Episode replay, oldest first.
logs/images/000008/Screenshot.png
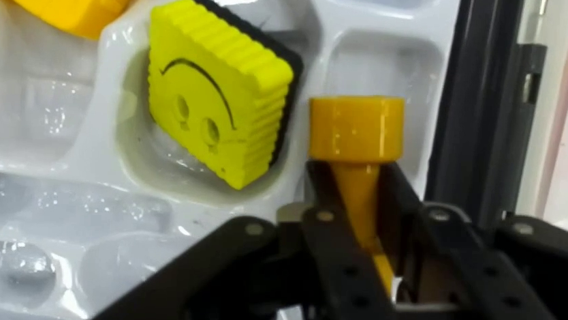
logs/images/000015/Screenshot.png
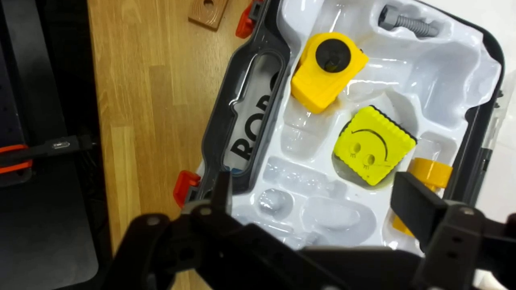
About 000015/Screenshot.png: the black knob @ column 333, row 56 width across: 3.0 cm.
